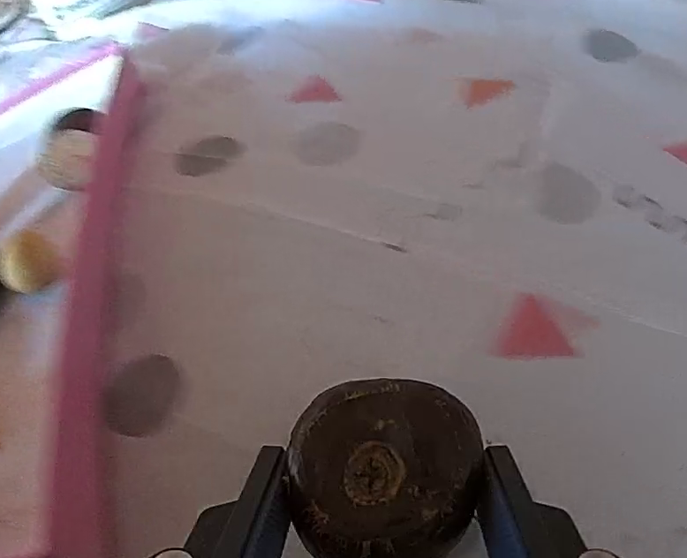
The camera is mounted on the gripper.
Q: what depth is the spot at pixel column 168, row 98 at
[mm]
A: around 287 millimetres
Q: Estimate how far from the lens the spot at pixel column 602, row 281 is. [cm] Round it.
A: around 17 centimetres
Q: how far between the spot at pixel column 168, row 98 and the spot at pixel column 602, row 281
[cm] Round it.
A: around 25 centimetres
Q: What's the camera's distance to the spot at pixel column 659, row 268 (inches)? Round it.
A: around 7 inches
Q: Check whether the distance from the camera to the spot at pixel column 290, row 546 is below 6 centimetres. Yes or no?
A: no
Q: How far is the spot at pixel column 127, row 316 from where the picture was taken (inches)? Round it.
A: around 8 inches
